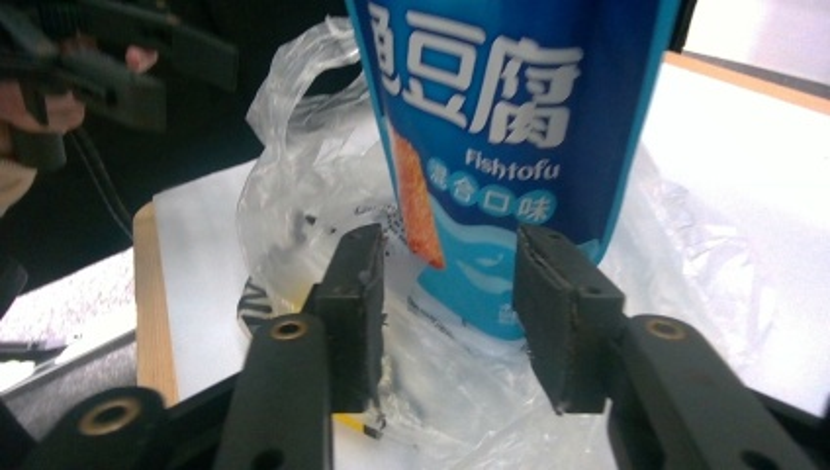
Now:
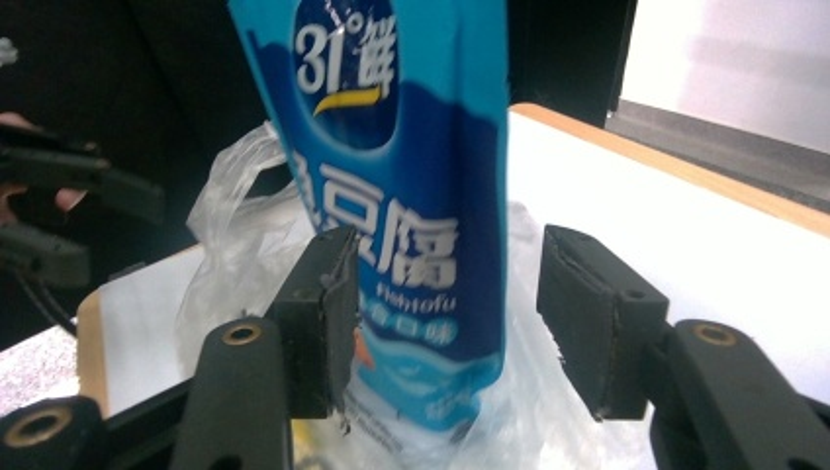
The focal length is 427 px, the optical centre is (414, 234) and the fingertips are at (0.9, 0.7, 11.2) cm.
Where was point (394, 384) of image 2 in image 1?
[468, 281]
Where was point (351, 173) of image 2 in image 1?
[444, 17]
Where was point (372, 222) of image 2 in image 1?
[467, 74]
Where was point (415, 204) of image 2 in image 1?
[534, 30]
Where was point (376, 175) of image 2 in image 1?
[479, 10]
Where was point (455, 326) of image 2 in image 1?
[553, 202]
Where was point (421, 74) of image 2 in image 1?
out of view
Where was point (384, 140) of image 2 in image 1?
out of view
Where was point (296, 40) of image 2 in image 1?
out of view
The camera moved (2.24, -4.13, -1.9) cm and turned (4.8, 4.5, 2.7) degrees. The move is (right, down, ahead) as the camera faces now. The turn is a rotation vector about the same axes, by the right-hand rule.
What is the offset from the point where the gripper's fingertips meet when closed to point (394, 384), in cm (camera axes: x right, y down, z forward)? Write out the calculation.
Match in image 1: (468, 281)
Lens distortion: small
Corrected for the turn = (468, 281) rotated by (-4.8, -4.5, -2.7) degrees = (438, 315)
Disparity in y = 315 - 384 = -69 px
Pixels from centre = 315 - 234 = 81 px
Depth = (focal length * move down - pixels from centre * move ahead) / disparity = (427 * (-4.13) - 81 * (-1.9)) / (-69) = (-1763.51 - (-153.9)) / (-69) = -1609.61 / (-69) = 23.3 cm
Right of the camera = (x - centre x) * depth / focal length = (394 - 414) * 23.3 / 427 = -1.1 cm
Down from the camera = (y - centre y) * depth / focal length = (384 - 234) * 23.3 / 427 = 8.2 cm
Offset = (right, down, depth) - fingertips = (-1.1, 8.2, 23.3) - (0.9, 0.7, 11.2) = (-2.0, 7.5, 12.1) cm
Between the fingers? no
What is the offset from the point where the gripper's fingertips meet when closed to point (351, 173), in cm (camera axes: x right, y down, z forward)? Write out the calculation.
Match in image 1: (444, 17)
Lens distortion: small
Corrected for the turn = (444, 17) rotated by (-4.8, -4.5, -2.7) degrees = (401, 60)
Disparity in y = 60 - 173 = -113 px
Pixels from centre = 60 - 234 = -174 px
Depth = (focal length * move down - pixels from centre * move ahead) / disparity = (427 * (-4.13) - (-174) * (-1.9)) / (-113) = (-1763.51 - 330.6) / (-113) = -2094.11 / (-113) = 18.5 cm
Right of the camera = (x - centre x) * depth / focal length = (351 - 414) * 18.5 / 427 = -2.7 cm
Down from the camera = (y - centre y) * depth / focal length = (173 - 234) * 18.5 / 427 = -2.6 cm
Offset = (right, down, depth) - fingertips = (-2.7, -2.6, 18.5) - (0.9, 0.7, 11.2) = (-3.6, -3.3, 7.3) cm
Between the fingers? no
